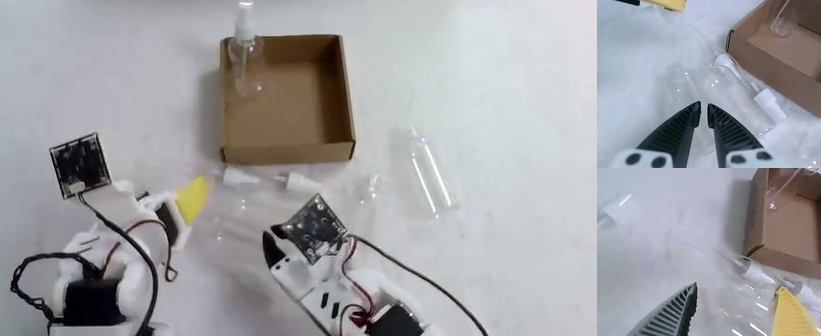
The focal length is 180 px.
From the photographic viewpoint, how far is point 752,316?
221mm

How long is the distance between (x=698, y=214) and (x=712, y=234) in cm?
3.5

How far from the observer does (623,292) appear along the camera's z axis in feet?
0.661

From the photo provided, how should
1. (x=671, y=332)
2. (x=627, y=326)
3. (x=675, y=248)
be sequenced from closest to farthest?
(x=671, y=332) < (x=627, y=326) < (x=675, y=248)

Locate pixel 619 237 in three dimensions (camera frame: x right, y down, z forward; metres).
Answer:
(-0.108, -0.018, 0.221)

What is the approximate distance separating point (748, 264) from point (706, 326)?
3.76 inches

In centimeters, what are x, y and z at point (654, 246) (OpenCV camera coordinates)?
(-6.8, -0.7, 22.6)

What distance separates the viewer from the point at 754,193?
26.7 centimetres

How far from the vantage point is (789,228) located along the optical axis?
274 millimetres

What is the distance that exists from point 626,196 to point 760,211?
176 mm

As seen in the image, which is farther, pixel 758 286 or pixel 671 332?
pixel 758 286

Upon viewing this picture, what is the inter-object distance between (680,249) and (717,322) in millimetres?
99

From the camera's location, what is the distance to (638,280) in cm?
20.8

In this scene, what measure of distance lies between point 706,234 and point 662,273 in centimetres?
7.7

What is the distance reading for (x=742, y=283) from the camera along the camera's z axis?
232mm

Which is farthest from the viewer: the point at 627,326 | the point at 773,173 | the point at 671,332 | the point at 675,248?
the point at 773,173

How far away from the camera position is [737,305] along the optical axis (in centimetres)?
22.2

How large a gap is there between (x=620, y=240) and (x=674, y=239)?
0.063 meters

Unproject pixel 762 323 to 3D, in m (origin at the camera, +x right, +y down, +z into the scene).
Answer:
(0.066, 0.088, 0.221)

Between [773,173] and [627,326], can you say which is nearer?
[627,326]

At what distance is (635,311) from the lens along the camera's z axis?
0.198 meters

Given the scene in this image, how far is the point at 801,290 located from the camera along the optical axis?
0.243m
